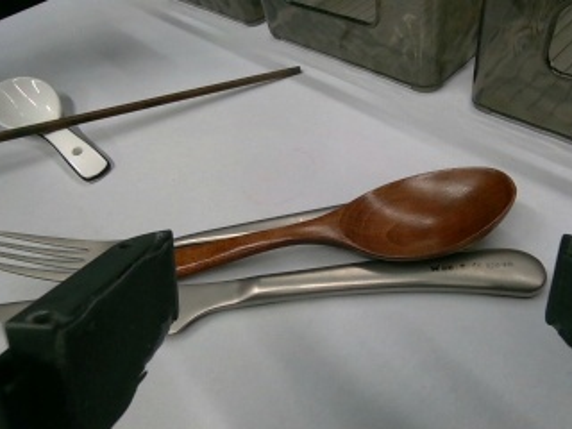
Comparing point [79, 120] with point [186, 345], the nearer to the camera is point [186, 345].
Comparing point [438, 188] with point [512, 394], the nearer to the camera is point [512, 394].
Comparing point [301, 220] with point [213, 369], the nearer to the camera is point [213, 369].
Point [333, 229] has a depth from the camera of 149mm.
